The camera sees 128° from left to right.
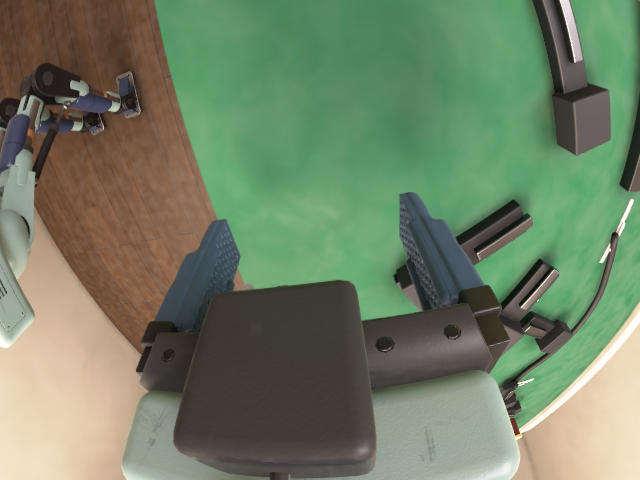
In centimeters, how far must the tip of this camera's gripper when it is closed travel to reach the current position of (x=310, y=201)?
5.3

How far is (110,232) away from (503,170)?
55.66 inches

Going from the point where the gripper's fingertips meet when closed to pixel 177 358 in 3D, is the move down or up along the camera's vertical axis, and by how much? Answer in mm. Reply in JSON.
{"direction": "down", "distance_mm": 41}

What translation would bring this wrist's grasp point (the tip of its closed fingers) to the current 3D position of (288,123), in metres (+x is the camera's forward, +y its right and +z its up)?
(0.015, -0.017, 0.068)

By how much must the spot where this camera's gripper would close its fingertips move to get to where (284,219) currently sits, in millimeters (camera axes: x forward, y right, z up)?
(58, -24, 8)

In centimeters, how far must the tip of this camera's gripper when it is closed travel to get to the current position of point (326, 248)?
7.6

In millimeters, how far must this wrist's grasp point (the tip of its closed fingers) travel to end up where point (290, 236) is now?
70

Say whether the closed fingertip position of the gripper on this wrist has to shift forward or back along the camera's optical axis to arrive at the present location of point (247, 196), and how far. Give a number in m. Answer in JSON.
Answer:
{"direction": "forward", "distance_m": 0.045}

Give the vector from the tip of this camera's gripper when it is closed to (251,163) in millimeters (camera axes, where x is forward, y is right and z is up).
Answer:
(31, -44, 45)

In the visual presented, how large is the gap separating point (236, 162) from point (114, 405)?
1.982m

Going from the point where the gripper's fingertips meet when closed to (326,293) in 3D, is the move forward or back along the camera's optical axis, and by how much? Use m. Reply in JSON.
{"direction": "back", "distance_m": 0.105}

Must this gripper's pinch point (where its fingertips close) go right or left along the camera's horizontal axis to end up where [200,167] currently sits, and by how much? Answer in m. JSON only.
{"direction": "left", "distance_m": 0.083}

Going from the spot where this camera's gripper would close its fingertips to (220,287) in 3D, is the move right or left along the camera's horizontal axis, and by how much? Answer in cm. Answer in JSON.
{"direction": "left", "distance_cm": 4.6}

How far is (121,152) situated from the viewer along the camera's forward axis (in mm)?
861

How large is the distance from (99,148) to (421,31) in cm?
118.1

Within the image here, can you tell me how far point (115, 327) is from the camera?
1.489 metres

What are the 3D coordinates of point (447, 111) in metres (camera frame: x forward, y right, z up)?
(0.167, 0.086, 0.087)

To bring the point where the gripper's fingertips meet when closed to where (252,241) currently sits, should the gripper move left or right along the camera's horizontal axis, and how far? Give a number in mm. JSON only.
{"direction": "left", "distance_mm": 52}

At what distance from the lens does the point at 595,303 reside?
0.976 feet

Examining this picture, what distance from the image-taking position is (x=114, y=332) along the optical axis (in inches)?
57.79
